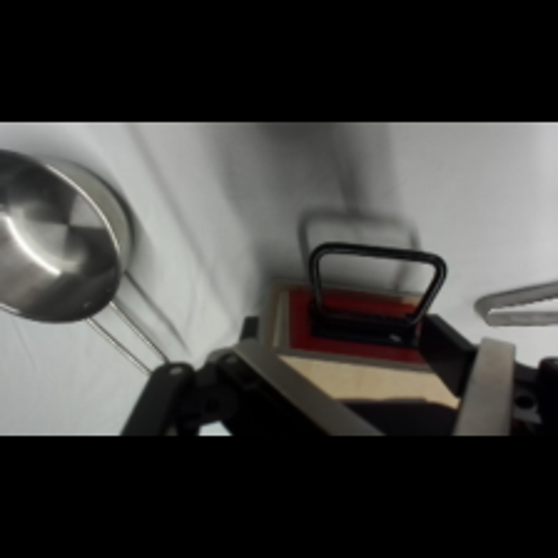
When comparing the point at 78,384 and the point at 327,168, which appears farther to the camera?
the point at 78,384

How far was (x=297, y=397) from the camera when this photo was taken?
0.083m

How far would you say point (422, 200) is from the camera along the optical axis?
0.827 ft

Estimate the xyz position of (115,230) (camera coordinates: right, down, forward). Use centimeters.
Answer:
(-12.1, -3.9, 22.3)

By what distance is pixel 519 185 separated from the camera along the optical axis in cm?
24.6

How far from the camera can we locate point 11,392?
0.356 meters

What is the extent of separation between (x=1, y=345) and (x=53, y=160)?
23.2 cm

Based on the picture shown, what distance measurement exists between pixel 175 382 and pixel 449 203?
0.838ft

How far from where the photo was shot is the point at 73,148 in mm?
234

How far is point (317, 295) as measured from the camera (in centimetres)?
23.9

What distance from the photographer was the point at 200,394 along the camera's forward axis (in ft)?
0.332

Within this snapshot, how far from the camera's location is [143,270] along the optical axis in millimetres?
282

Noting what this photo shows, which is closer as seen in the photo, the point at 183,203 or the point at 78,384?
the point at 183,203

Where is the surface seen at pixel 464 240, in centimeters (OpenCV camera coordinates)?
(16.4, -3.8, 26.8)

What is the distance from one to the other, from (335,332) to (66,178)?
215 millimetres

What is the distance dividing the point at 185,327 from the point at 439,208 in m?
0.264

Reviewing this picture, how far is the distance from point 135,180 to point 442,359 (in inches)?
9.80

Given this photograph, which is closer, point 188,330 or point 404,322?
point 404,322

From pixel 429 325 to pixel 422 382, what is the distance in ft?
0.277

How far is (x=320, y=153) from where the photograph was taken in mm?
236

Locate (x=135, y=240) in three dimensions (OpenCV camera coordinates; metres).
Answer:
(-0.129, -0.038, 0.269)

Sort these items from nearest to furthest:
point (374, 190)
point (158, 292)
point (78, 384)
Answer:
point (374, 190) < point (158, 292) < point (78, 384)

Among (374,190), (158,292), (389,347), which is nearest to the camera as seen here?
(389,347)
